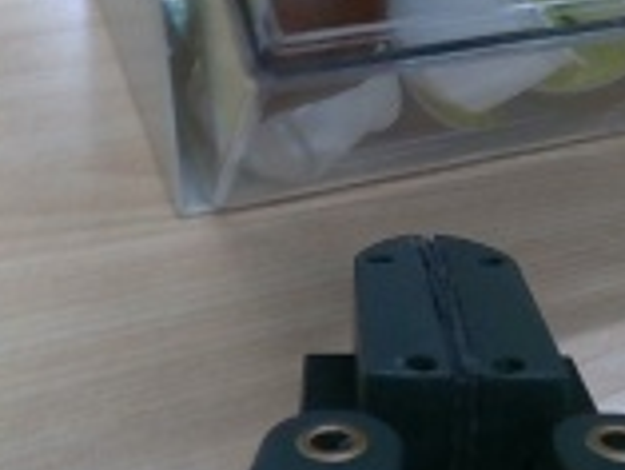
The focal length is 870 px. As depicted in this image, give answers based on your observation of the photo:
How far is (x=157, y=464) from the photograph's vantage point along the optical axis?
0.18 meters

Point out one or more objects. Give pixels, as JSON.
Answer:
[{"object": "clear organiser", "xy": [483, 85]}]

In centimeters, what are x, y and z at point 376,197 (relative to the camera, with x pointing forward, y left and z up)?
(24.5, -1.8, 1.0)

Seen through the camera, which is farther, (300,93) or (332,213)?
(332,213)

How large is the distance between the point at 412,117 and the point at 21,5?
0.15 metres

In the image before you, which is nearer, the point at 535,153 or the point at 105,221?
the point at 105,221

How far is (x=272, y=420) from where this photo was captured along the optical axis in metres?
0.20

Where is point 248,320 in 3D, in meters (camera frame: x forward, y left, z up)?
(0.213, 0.015, -0.021)

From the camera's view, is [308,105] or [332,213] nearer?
[308,105]

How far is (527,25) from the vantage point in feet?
0.56

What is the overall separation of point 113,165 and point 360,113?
0.08 metres

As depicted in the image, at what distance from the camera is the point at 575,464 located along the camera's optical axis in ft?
0.24

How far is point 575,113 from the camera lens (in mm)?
245

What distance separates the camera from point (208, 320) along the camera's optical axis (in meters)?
0.21

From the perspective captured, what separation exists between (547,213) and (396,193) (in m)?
0.04

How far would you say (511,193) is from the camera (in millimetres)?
250

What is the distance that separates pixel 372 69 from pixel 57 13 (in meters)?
0.16

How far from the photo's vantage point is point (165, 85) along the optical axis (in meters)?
0.21
